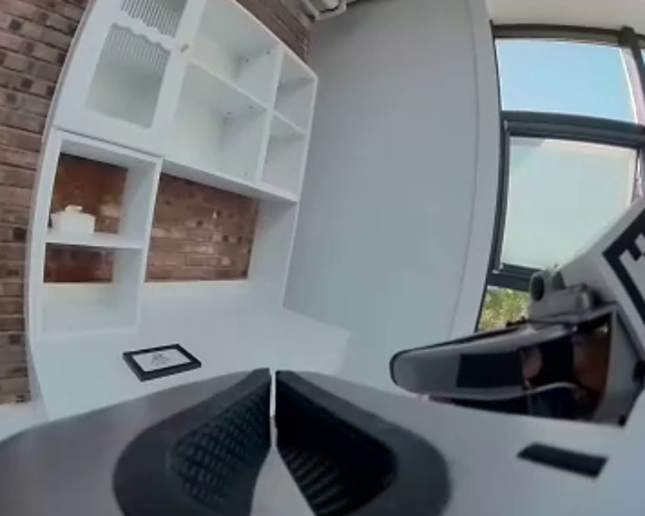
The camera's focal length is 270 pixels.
### Looking at this photo, what's the depth of the point at x=339, y=47?
Approx. 1.50 metres

### Judging from the image, how far is the point at x=466, y=292 from the point at x=417, y=252?
Approx. 0.29 metres

### distance camera the point at x=433, y=143
Approx. 1.29 metres

### I'd like the distance from the camera to the point at x=404, y=145.
Approx. 1.35 metres

### Find the distance between the point at x=466, y=292 and the camera.
Approx. 1.22 metres

### Please report the distance between the lens and the point at x=452, y=288.
Approx. 1.26 metres

